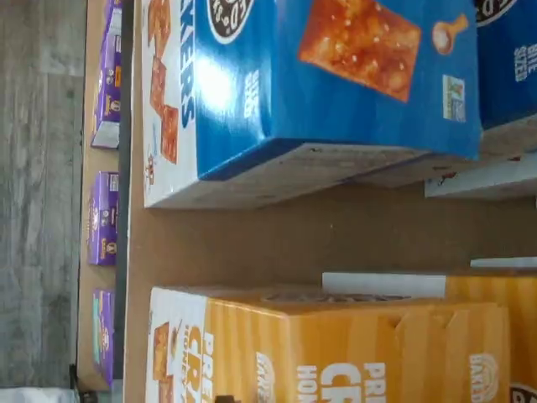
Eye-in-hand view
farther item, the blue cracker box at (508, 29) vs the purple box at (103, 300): the purple box
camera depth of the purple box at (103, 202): 0.751 metres
